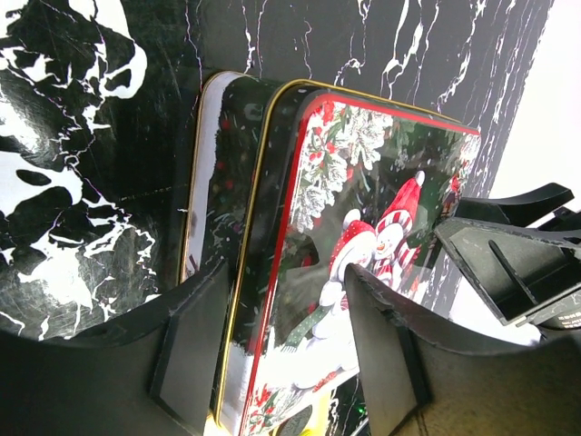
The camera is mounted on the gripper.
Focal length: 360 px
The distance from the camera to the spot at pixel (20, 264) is 0.13 m.
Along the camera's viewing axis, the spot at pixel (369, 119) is 0.14 m out.
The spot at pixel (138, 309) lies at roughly 0.09 m from the camera.
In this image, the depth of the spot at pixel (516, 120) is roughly 0.54 m.
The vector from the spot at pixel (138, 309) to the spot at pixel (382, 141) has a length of 0.11 m.
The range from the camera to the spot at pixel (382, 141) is 0.15 m.
